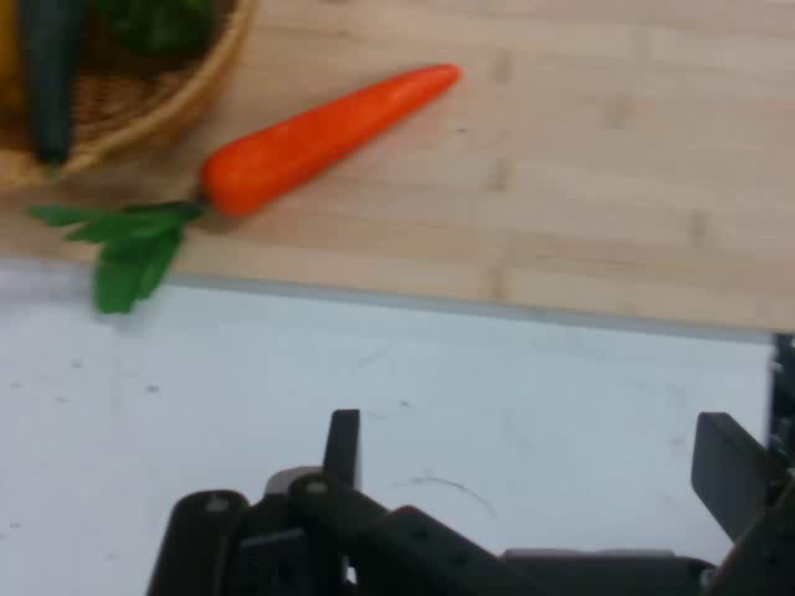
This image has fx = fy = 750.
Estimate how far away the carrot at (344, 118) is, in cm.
45.1
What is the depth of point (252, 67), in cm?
46.7
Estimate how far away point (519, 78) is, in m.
0.463
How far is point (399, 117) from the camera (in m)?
0.451
